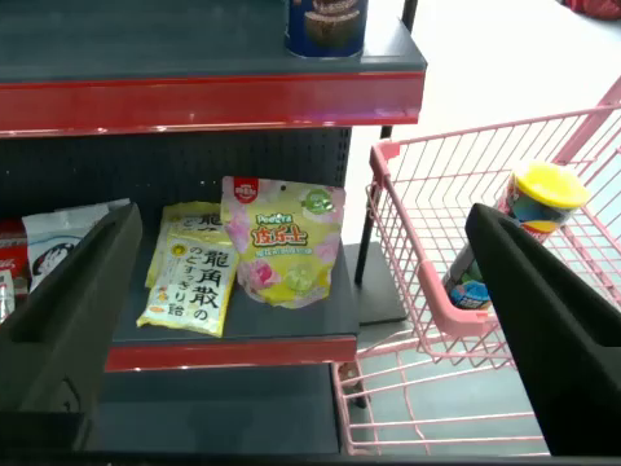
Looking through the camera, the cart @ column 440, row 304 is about 17.0 in away.
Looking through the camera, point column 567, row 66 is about 103.4 in away.
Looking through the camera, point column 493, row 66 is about 101.3 in away.
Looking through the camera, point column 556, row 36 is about 111.4 in away.
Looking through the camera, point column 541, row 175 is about 17.3 in away.
